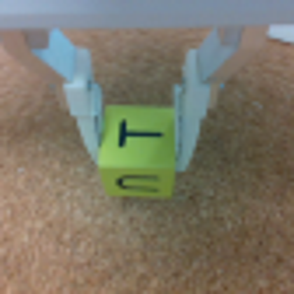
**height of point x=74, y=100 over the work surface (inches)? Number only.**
3.8

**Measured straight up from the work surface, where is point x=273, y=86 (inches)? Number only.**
0.0

